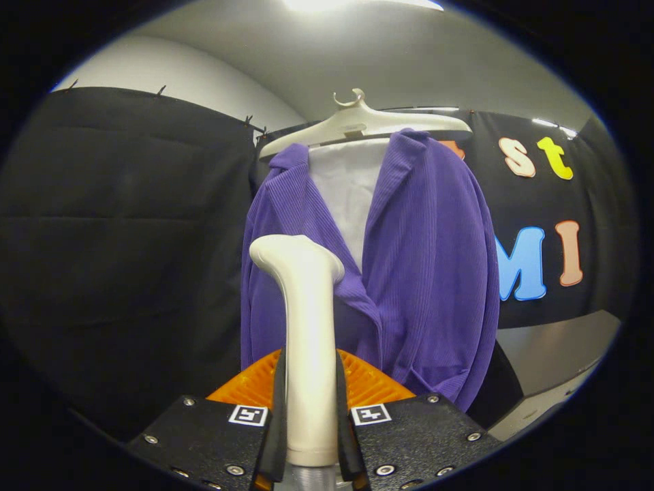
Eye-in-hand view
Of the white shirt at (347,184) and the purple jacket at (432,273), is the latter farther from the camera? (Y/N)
N.
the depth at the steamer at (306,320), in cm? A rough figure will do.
It's 12 cm away.
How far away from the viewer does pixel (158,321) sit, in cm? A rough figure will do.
About 56 cm from the camera.
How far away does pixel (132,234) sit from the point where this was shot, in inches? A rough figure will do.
About 20 in.
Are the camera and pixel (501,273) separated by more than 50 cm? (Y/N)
Y.
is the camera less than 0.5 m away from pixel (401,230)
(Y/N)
Y.
